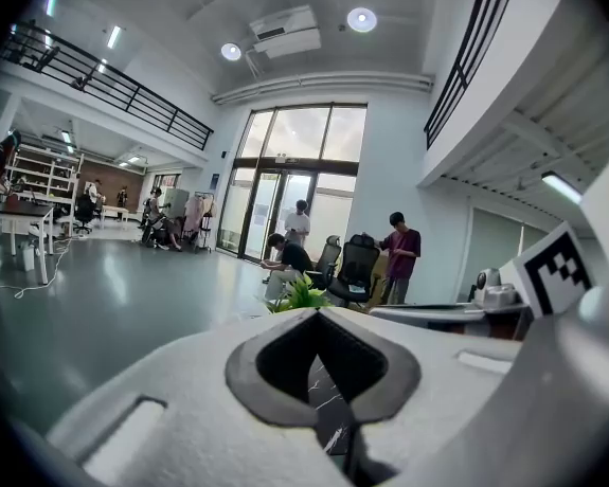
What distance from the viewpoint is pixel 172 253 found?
3.159 meters

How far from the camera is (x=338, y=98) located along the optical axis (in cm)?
309.4

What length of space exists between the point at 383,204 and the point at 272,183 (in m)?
2.691

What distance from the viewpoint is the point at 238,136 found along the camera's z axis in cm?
407.6

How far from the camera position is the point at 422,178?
2242 mm

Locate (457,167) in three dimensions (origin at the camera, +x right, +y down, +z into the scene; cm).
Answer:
(249.0, -121.6, 178.6)

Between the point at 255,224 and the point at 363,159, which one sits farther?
the point at 255,224

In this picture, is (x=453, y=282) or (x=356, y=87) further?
(x=356, y=87)

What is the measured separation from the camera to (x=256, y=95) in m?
3.570

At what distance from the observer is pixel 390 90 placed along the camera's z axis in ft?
8.353

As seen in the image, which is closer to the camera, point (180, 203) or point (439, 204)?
point (439, 204)

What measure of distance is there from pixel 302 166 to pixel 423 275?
350.1 cm

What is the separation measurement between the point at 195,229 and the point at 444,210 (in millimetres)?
5634

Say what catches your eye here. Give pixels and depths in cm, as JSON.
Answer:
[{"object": "plant", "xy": [297, 298], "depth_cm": 47.7}]

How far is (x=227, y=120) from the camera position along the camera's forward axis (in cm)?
413.4

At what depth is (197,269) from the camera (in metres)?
2.856

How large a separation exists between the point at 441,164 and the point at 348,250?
1802mm

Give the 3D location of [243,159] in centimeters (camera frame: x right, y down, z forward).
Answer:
(-182.1, -241.5, 416.3)
